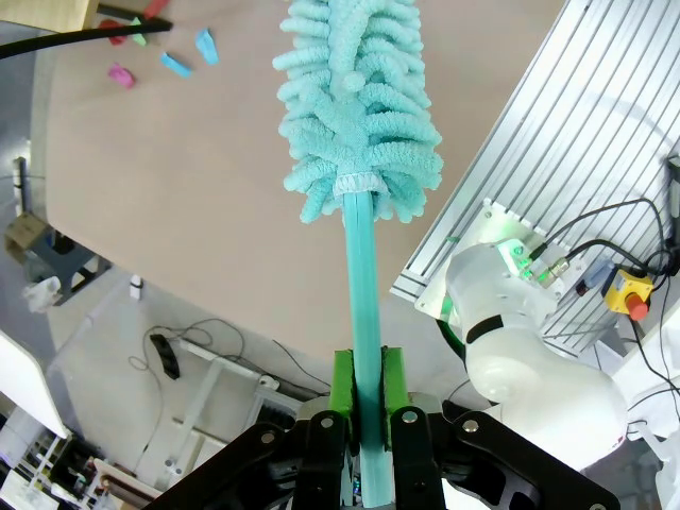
Is it more than 4 metres from the camera to the point at (101,391)? Write 1 for yes and 0 for no.
0
What's the range from the camera to the point at (230,140)?
I'd estimate 0.447 metres.
dist the point at (285,370) to the point at (230,140)?
Best guess: 1.700 metres.
I need to know: is the point at (325,327) over 0.3 metres from the camera? Write 1 for yes and 0 for no.
1
Depth to the point at (285,370), please.
About 1.977 metres.
Farther one, the point at (595,95) or the point at (670,236)?
The point at (670,236) is the more distant one.
Can you measure the point at (101,391) to the point at (325,327)?
Close to 2.936 metres.
Work out how far the point at (670,236) is from the point at (256,112).
approx 0.751 metres
